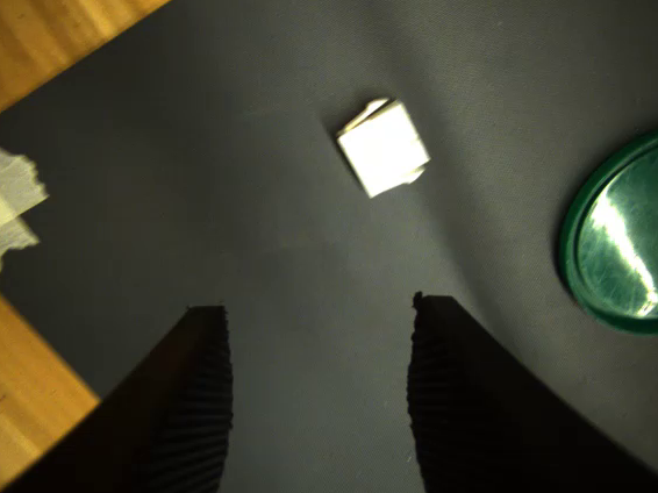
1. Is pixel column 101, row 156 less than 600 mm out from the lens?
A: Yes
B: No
A
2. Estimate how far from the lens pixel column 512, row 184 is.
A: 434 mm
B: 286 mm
B
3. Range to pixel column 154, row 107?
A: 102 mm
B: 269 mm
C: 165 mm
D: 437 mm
B
